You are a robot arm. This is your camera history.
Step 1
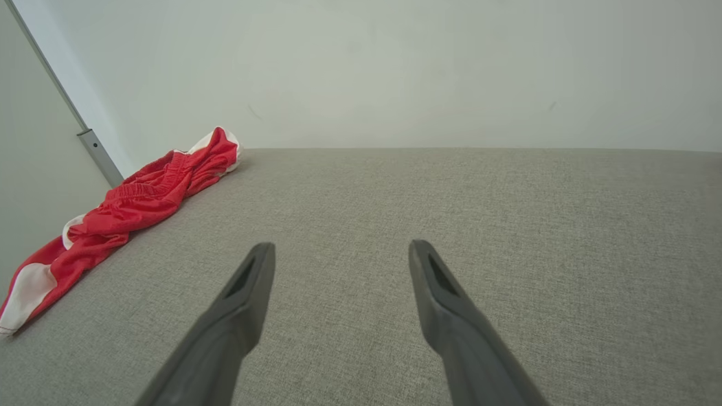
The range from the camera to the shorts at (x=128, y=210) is 0.36 m.
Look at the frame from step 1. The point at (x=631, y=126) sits 0.44 m from the camera.
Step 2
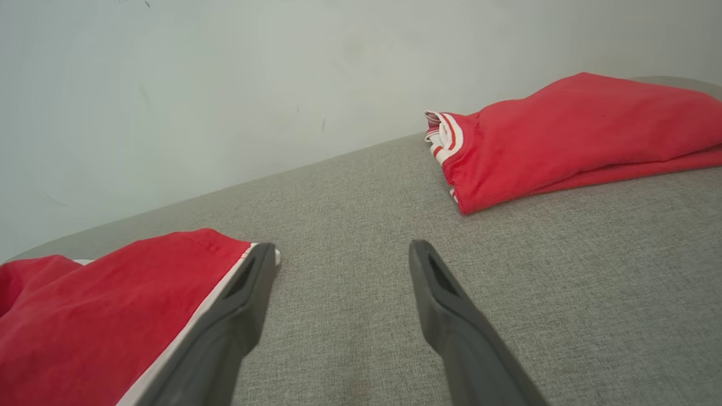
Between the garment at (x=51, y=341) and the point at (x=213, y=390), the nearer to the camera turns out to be the point at (x=213, y=390).
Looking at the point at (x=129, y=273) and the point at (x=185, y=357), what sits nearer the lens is the point at (x=185, y=357).
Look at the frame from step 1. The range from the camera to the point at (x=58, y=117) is 0.85 m.
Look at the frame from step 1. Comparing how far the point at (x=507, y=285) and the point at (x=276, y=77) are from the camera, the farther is the point at (x=276, y=77).
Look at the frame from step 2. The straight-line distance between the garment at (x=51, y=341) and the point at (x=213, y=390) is 0.19 m.
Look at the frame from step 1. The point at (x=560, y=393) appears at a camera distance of 0.15 m.
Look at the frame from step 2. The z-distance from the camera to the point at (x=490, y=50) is 0.49 m.
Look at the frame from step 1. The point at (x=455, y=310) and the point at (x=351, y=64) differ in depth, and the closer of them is the point at (x=455, y=310).
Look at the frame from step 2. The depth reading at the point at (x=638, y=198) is 0.21 m.
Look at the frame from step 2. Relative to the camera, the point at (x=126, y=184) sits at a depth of 0.60 m.
